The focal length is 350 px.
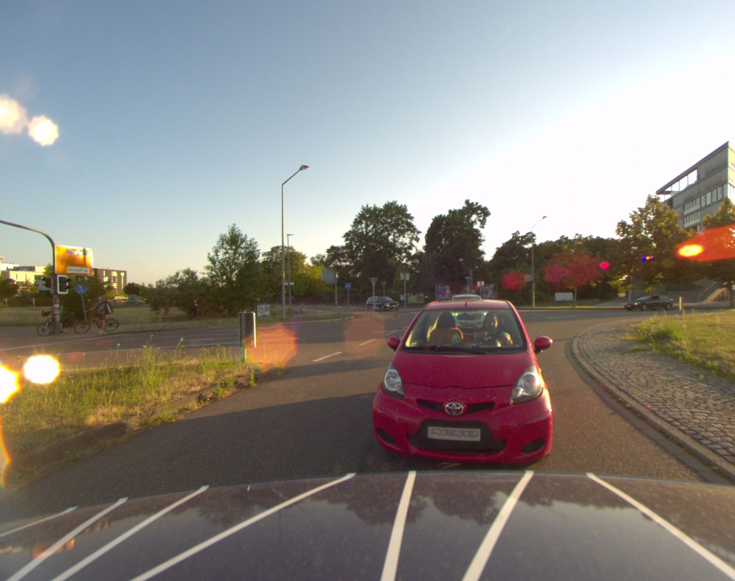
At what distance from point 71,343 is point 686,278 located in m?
50.3

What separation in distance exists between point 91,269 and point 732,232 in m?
57.5

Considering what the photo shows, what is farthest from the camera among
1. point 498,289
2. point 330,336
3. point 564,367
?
point 498,289

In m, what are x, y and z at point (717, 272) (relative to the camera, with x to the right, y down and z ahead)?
(40.56, -2.20, 35.04)

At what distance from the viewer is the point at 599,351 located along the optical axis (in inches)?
325

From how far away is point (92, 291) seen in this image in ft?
91.5

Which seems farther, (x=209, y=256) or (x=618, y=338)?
(x=209, y=256)

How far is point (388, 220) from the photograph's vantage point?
64443 mm

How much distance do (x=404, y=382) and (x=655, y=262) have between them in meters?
45.0

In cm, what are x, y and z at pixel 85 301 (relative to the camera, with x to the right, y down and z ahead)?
(-1949, 83, 2724)

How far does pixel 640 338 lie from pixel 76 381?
13901 mm

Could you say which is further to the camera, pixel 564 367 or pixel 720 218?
pixel 720 218

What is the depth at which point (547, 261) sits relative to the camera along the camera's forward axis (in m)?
72.0

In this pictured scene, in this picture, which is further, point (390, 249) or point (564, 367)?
point (390, 249)

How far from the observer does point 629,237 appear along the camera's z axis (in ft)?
127

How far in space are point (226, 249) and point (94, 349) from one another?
689 inches

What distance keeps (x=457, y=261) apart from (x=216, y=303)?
33.3 meters

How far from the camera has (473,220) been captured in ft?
160

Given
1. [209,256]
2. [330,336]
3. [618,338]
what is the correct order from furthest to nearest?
1. [209,256]
2. [330,336]
3. [618,338]

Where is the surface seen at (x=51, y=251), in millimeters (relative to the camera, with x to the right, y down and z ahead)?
(-15863, -1961, 20077)

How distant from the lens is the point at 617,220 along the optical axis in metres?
39.7

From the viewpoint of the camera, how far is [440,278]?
51.7 meters

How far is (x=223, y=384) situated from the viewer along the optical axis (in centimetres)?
645
